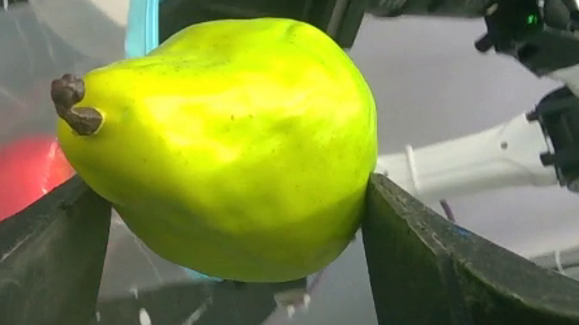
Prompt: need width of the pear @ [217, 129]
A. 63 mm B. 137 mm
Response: A

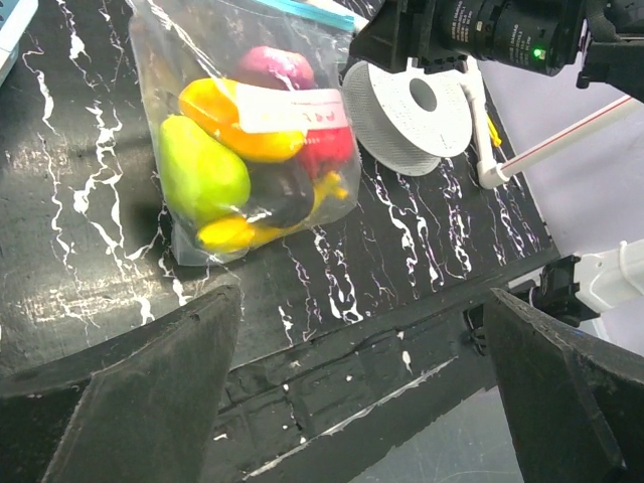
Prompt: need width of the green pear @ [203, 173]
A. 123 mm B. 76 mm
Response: B

